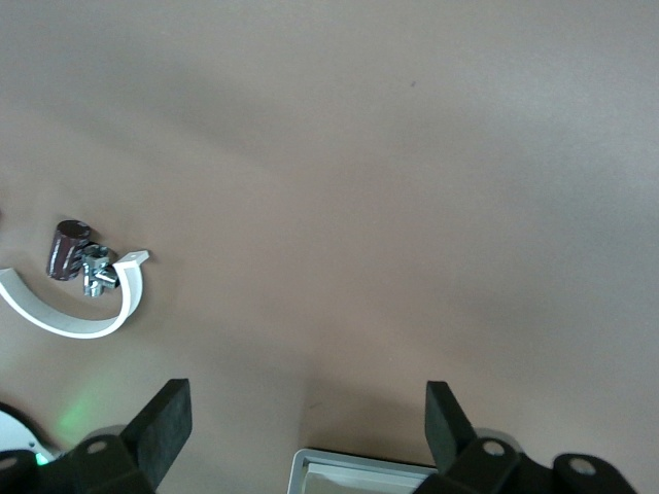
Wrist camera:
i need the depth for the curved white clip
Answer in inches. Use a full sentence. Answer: The curved white clip appears at a camera distance of 18.2 in.
